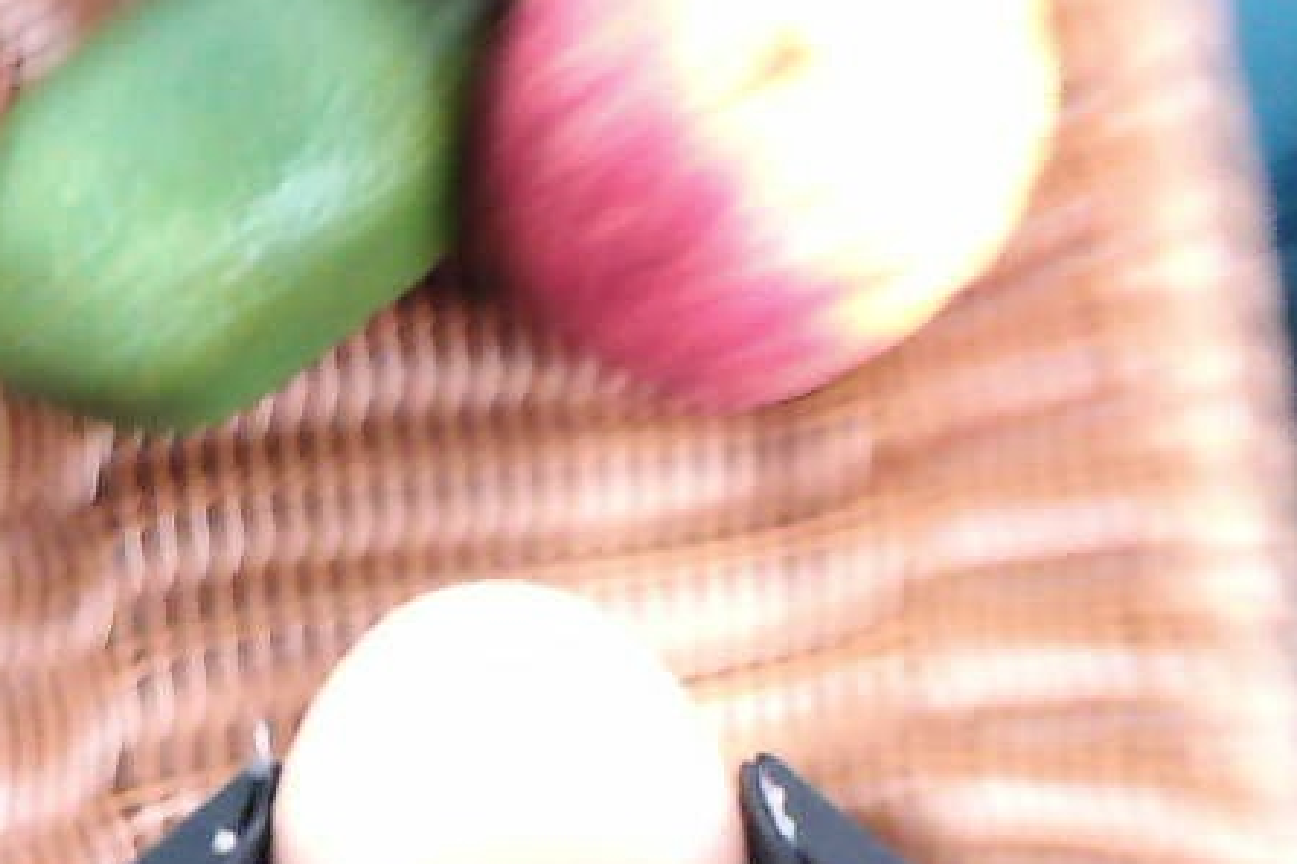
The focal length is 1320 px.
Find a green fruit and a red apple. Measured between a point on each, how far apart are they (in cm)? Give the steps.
Green fruit: pixel (225, 181), depth ≈ 16.8 cm
Red apple: pixel (772, 85), depth ≈ 16.0 cm
Gap in the image plane ≈ 6.9 cm
Depth gap = 16.8 - 16.0 = 0.8 cm
Distance = √(gap in the image plane² + depth gap²) = √(6.9² + 0.8²) = 6.9 cm
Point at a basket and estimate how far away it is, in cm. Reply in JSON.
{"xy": [993, 580], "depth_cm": 20.3}
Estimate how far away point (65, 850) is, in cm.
20.0
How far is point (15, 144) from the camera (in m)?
0.168
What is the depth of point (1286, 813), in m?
0.177
